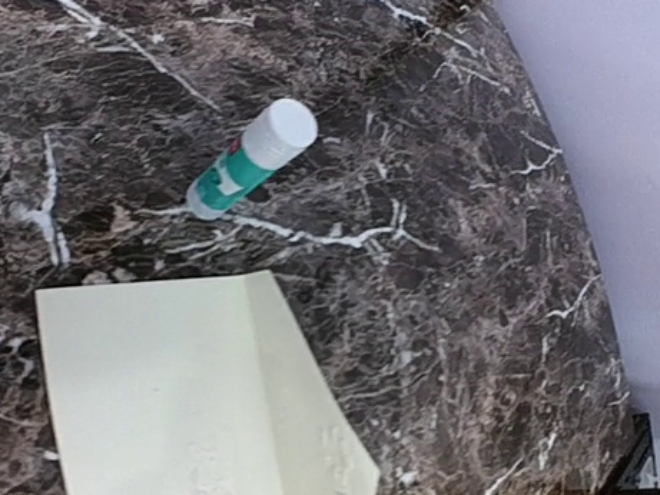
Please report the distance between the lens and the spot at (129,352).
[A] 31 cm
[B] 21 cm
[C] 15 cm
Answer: B
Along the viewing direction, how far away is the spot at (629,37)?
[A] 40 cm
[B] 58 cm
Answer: B
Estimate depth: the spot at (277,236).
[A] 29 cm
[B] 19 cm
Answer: A
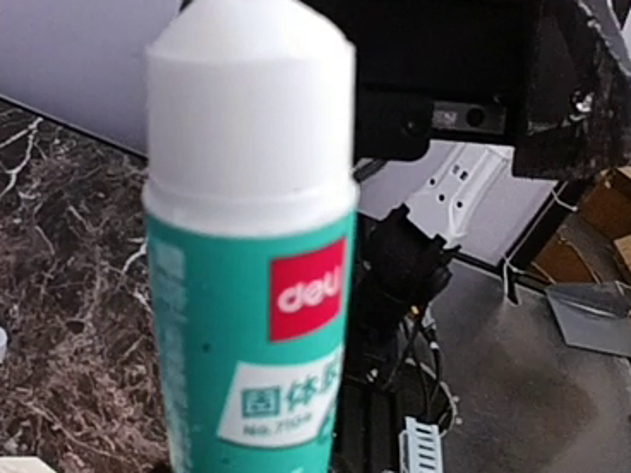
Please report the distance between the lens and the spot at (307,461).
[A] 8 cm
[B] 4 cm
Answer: A
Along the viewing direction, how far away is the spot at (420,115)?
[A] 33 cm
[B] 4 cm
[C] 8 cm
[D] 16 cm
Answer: D
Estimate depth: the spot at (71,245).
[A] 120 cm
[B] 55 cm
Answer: B
